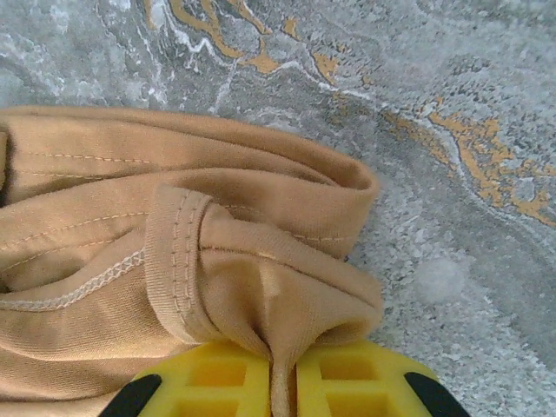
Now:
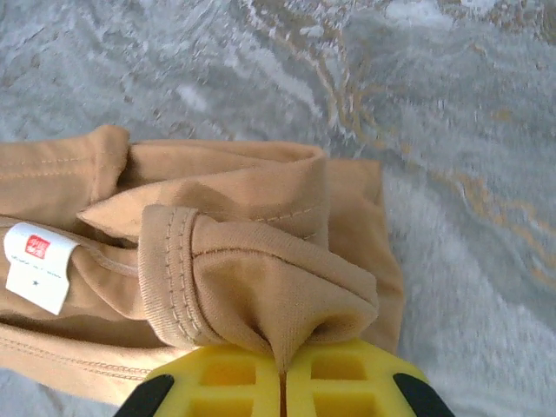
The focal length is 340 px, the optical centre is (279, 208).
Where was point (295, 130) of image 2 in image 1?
[82, 50]
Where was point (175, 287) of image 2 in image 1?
moved
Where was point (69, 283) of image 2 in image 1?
out of view
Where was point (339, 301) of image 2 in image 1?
moved
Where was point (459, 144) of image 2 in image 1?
[443, 43]
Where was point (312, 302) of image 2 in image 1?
moved
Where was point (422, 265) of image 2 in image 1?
[384, 311]
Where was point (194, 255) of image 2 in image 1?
moved
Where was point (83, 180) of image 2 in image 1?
out of view
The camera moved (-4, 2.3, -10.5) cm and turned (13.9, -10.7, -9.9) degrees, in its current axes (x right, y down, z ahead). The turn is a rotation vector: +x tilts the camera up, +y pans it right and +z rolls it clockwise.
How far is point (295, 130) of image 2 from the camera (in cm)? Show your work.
In image 1: (82, 50)
Lens distortion: small
Corrected for the turn = (82, 50) rotated by (-13.9, 10.7, 9.9) degrees = (189, 128)
Shift in x = 189 − 295 = -106 px
Pixels from centre = 189 − 279 = -90 px
Depth = (focal length × move right − pixels from centre × move ahead) ÷ shift = (340 × (-4) − (-90) × (-10.5)) ÷ (-106) = (-1360 − 945) ÷ (-106) = -2305 ÷ (-106) = 21.7 cm
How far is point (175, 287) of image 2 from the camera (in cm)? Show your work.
In image 1: it moved, so can't triangulate
Estimated depth ≈ 7.1 cm
